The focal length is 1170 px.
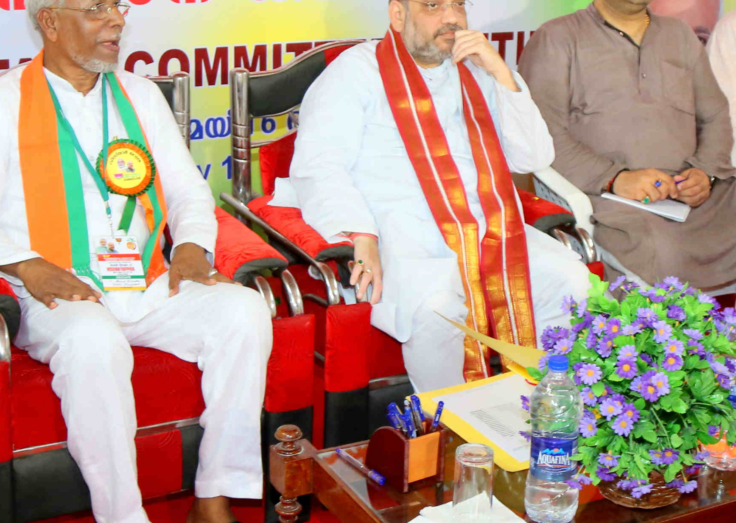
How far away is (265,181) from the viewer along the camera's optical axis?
4114mm

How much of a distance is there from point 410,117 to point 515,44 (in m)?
1.24

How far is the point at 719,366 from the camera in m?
2.57

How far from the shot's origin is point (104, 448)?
9.98ft

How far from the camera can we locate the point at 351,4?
176 inches

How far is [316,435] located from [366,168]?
2.96 ft

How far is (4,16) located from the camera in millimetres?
3877

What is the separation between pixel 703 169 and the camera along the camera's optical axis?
440 cm

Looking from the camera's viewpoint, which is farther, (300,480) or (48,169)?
(48,169)

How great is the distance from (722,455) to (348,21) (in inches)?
93.6

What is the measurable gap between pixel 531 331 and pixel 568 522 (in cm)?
127

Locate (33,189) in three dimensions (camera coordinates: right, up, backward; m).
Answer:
(-0.95, 0.21, -3.32)

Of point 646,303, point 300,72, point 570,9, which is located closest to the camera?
point 646,303

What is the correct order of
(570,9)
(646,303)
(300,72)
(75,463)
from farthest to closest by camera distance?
(570,9)
(300,72)
(75,463)
(646,303)

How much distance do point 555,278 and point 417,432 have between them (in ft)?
3.96

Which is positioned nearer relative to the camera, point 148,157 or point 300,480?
point 300,480

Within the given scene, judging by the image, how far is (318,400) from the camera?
3.53 m

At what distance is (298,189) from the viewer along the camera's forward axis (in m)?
3.82

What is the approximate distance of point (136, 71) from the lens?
414 centimetres

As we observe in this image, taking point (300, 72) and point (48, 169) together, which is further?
point (300, 72)

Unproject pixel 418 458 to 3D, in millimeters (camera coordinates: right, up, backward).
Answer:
(114, -438, -2682)

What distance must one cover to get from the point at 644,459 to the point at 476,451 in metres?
0.35

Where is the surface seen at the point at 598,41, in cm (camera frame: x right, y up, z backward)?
(86, 82, -431)
